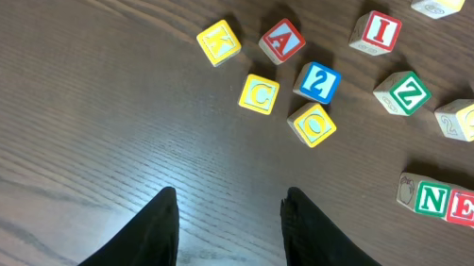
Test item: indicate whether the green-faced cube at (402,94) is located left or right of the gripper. right
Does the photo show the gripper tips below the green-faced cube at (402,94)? yes
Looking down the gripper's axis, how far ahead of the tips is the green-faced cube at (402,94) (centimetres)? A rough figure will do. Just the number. 18
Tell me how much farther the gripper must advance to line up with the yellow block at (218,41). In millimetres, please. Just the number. 194
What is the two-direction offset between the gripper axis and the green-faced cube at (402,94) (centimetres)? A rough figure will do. right: 16; down: 5
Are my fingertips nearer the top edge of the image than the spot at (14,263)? yes
